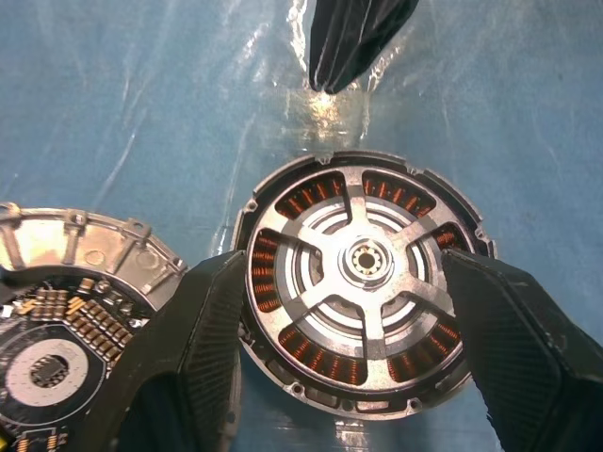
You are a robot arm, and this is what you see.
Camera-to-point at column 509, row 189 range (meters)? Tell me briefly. That's 0.194 meters.
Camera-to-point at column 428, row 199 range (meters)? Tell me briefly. That's 0.142 meters.
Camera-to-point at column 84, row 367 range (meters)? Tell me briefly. That's 0.100 meters.
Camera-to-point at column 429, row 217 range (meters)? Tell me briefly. That's 0.139 meters.
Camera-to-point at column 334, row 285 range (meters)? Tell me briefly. That's 0.129 meters.
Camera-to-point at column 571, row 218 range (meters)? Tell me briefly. That's 0.186 meters.
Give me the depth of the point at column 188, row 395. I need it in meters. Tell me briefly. Approximately 0.062 meters.
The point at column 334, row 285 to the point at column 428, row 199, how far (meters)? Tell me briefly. approx 0.050 meters
